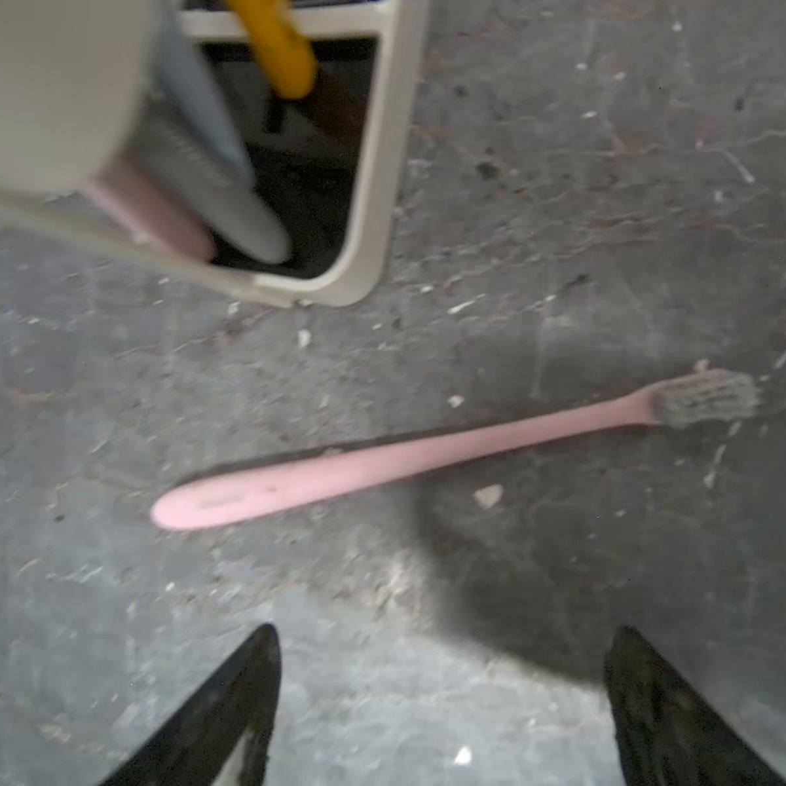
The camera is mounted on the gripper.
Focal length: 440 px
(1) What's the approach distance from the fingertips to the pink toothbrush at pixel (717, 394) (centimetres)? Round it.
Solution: 4 cm
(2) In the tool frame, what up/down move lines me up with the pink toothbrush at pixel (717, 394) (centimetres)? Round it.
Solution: 4 cm up
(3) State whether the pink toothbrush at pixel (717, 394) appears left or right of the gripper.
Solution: Right
